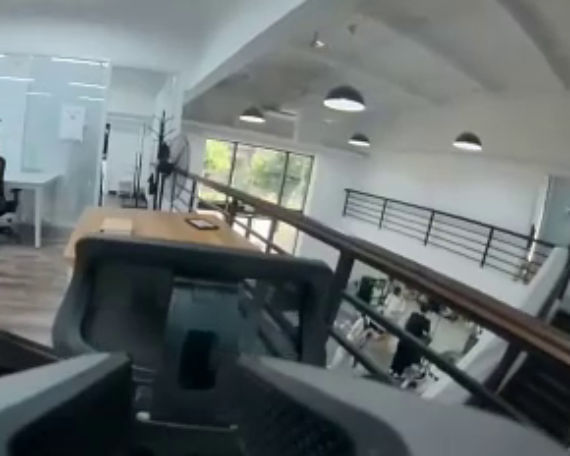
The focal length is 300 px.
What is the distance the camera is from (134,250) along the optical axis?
0.797 feet

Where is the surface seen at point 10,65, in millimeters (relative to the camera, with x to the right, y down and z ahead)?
(-3184, -2042, 2277)

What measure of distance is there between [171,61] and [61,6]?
1603 millimetres

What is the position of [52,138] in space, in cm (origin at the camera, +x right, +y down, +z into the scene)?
(-280.5, -113.1, 280.0)

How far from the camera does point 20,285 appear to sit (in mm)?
1678

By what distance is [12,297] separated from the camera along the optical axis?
1.513 m

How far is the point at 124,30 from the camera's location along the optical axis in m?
2.877

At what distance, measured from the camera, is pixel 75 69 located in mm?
2747

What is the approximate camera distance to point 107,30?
2762mm

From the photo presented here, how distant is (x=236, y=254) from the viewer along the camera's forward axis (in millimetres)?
267

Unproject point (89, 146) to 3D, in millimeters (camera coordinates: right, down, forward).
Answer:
(-2404, -1048, 3084)

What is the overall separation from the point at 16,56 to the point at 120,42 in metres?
1.368

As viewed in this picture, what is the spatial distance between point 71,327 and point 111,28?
4.054 m

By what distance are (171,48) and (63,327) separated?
13.237ft

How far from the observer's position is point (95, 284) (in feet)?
0.880

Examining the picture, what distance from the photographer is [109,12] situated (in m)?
2.694

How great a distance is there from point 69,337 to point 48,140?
383.7 centimetres
